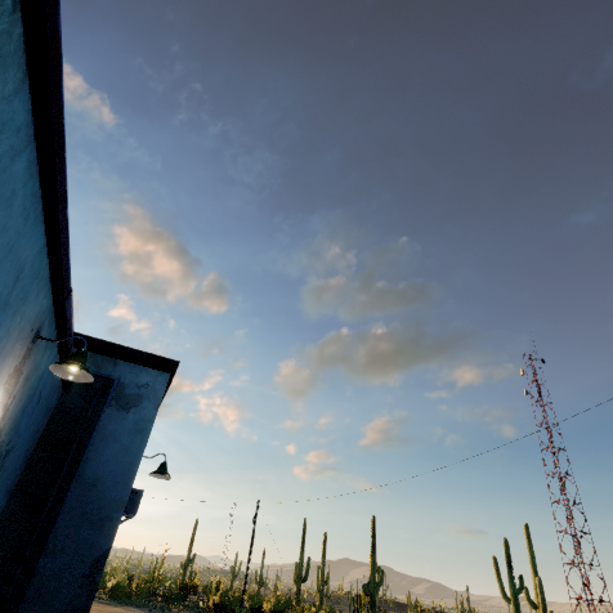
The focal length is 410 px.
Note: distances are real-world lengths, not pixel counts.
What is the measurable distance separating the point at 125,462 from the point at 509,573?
38781 millimetres

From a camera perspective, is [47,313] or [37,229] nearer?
[37,229]

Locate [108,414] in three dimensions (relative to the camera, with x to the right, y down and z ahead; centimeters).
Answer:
(-343, 183, 735)

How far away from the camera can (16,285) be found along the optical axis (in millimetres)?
3572

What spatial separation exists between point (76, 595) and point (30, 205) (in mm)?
5723

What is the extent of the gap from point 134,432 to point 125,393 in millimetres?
715

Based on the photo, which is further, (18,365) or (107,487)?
(107,487)

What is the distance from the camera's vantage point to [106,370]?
766cm

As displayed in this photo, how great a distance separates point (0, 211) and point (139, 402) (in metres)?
5.43

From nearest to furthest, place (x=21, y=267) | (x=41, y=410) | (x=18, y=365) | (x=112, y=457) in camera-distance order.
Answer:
(x=21, y=267)
(x=18, y=365)
(x=41, y=410)
(x=112, y=457)

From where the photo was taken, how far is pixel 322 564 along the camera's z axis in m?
55.1

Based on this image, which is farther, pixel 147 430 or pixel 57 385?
pixel 147 430

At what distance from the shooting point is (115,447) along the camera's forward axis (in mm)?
7146

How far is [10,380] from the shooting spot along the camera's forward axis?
4.38 m

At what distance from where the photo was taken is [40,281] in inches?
162

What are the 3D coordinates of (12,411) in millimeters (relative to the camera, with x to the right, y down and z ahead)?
(-3349, 1168, 4830)

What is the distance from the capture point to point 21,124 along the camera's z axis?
2.66 meters

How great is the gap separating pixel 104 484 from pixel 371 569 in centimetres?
4121

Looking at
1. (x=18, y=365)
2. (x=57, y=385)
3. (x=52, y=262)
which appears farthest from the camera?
(x=57, y=385)

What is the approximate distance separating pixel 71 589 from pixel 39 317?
4.20 m

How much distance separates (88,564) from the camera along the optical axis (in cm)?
631

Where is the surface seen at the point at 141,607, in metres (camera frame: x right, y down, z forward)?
(-12.07, 21.79, 31.73)

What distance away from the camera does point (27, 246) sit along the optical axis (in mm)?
3497
